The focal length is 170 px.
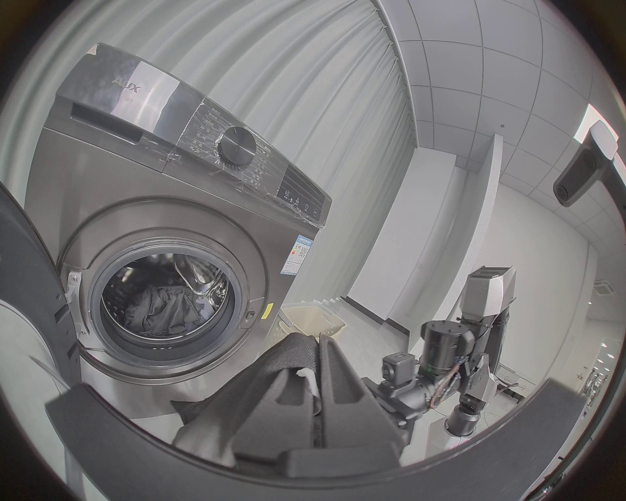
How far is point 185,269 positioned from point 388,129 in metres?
2.108

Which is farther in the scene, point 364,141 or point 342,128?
point 364,141

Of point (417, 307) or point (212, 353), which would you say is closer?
point (212, 353)

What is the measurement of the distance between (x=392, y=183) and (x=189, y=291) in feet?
8.135

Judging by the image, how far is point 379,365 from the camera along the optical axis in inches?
47.38

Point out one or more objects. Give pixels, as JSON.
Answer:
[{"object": "cloth", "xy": [261, 391]}]

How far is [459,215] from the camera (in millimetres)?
1973

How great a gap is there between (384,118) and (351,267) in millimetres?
1816

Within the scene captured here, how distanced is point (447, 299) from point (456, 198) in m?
1.728

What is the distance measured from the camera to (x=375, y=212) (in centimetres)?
206.3

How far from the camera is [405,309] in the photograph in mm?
2258

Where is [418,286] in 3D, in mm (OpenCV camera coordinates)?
(1560, 541, 2208)

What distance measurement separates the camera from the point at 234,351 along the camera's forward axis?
41.4cm

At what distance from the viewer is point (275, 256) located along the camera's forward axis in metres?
0.384

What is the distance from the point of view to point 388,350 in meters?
1.540

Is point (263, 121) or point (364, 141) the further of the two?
point (364, 141)

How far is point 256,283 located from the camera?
1.266 ft

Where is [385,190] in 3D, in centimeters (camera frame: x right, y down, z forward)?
(95.8, -78.2, 203.1)
